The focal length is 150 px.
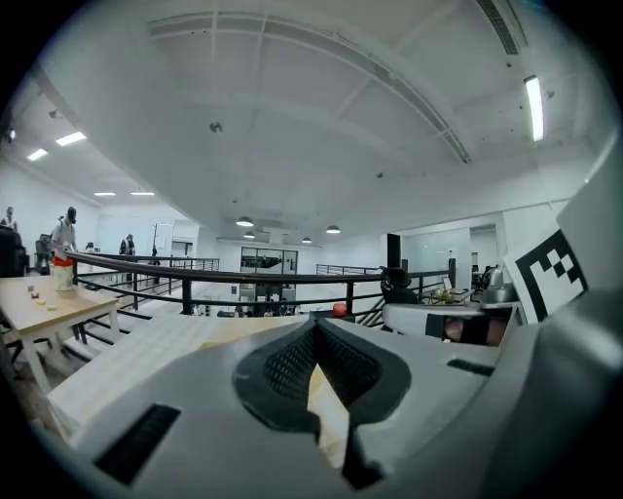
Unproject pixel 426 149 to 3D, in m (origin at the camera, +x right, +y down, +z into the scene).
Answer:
(2.517, -2.165, 2.420)

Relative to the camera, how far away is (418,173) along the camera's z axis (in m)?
3.26

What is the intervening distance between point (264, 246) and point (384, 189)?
5.93 m

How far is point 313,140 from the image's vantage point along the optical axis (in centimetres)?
265.8

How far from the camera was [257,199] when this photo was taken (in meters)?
4.78

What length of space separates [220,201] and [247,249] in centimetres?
287.6

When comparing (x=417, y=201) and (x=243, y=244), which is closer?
(x=417, y=201)

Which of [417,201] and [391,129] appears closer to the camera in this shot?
[391,129]

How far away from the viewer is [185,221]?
4.46 metres

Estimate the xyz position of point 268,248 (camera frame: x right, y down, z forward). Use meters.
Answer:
(-2.322, 0.054, 7.351)

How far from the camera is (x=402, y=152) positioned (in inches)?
106.11

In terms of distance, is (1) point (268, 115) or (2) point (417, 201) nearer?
(1) point (268, 115)

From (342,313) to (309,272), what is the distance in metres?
7.33

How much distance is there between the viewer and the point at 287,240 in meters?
7.71

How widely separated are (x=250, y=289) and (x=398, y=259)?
7311 mm

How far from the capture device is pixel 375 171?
3.42 meters

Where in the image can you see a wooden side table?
[49, 306]

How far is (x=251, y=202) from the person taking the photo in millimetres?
4939
